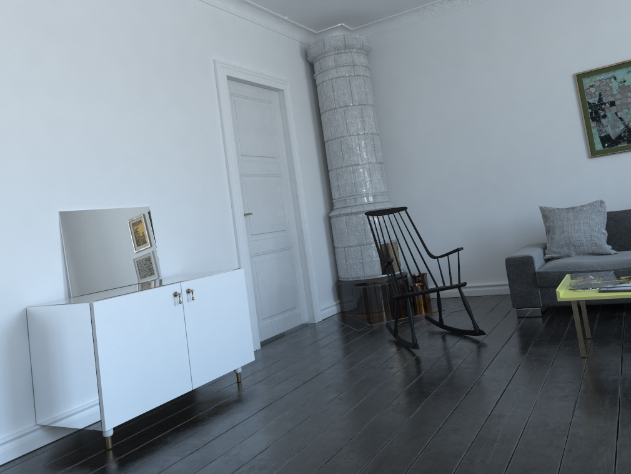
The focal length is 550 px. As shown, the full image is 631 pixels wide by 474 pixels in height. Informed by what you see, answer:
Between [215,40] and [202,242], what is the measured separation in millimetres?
1781

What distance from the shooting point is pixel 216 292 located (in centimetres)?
353

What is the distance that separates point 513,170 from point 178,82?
336cm

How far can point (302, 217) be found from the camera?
552 cm

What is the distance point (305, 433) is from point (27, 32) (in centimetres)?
272

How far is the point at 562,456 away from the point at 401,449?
0.61 m

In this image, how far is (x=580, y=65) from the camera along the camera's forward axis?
5065mm

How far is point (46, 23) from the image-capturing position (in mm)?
3245

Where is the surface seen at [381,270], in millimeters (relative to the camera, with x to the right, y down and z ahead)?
(668, 333, 5654)

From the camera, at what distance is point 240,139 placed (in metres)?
4.90

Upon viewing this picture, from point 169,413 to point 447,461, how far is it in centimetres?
174

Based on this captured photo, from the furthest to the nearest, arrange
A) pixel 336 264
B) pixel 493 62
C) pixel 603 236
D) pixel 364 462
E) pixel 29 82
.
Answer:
pixel 336 264
pixel 493 62
pixel 603 236
pixel 29 82
pixel 364 462

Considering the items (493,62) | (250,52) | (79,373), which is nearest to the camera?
(79,373)

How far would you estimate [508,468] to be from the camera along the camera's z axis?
82.3 inches

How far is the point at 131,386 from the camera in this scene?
115 inches

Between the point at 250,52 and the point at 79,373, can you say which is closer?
the point at 79,373

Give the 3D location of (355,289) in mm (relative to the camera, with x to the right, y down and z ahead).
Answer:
(410, 529, 5691)

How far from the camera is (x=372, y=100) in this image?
5825 millimetres

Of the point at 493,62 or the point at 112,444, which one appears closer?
the point at 112,444

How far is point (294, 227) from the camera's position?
18.1ft

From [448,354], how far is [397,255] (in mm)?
2147

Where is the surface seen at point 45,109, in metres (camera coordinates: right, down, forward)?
(-1.61, -0.76, 3.20)

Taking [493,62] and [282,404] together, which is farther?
[493,62]
